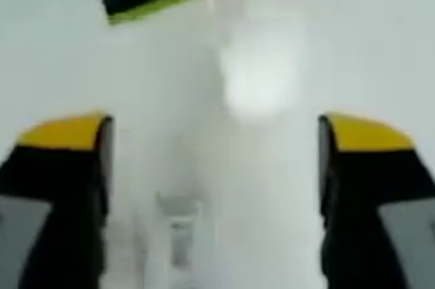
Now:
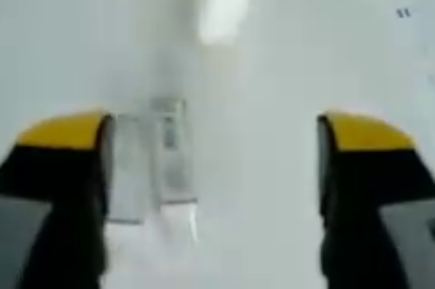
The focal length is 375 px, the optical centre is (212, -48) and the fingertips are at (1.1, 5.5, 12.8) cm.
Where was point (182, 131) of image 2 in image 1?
[200, 243]
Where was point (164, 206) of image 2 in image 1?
out of view
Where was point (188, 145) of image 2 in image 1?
[206, 263]
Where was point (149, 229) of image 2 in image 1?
out of view
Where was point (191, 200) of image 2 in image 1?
out of view
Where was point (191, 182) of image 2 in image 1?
out of view
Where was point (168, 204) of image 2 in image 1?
out of view
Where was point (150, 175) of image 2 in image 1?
out of view
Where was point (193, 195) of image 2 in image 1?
out of view
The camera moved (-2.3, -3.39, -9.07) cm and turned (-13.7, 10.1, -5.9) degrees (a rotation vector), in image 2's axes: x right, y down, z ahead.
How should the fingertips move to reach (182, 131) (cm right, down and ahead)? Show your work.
Match in image 1: (200, 243)
Lens distortion: large, but it has little effect on this depth
With the camera's turn undone = (200, 243) rotated by (13.7, -10.1, 5.9) degrees = (116, 120)
Parallax in x = 116 − 182 = -66 px
Pixels from centre = 116 − 212 = -96 px
Depth = (focal length × move right − pixels from centre × move ahead) / parallax = (375 × (-2.3) − (-96) × (-9.07)) / (-66) = (-862.5 − 870.72) / (-66) = -1733.22 / (-66) = 26.3 cm
Right of the camera ≈ -2.2 cm
Down from the camera ≈ 13.8 cm
Offset = (right, down, depth) − fingertips = (-2.2, 13.8, 26.3) − (1.1, 5.5, 12.8) = (-3.3, 8.3, 13.5) cm
If I closed now, would that point be between the fingertips? no
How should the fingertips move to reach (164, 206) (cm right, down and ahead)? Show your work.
Match in image 1: out of view, so can't triangulate
Depth ≈ 22.2 cm
Right of the camera ≈ -3.4 cm
Down from the camera ≈ 18.2 cm
Offset = (right, down, depth) − fingertips = (-3.4, 18.2, 22.2) − (1.1, 5.5, 12.8) = (-4.5, 12.7, 9.4) cm
If I closed now, would that point be between the fingertips? no
